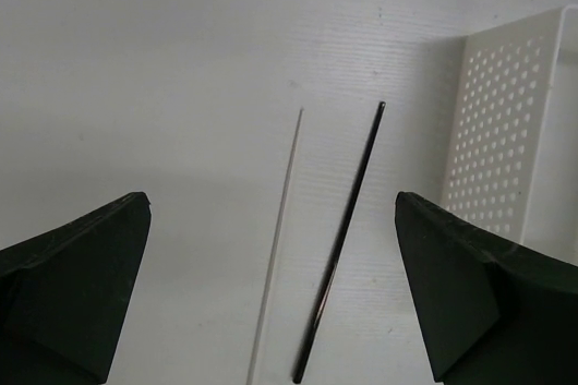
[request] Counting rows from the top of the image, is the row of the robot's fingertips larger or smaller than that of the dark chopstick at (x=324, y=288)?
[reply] The row number is smaller for the robot's fingertips.
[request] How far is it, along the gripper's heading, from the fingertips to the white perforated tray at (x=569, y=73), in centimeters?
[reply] I'd say 17.1 cm.
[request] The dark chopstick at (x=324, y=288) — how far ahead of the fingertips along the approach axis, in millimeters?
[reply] Looks like 46 mm.
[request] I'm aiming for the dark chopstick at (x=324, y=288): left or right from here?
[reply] Right.
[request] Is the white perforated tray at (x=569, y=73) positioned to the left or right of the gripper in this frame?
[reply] My answer: right.
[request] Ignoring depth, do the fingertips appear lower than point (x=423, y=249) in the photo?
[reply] No.
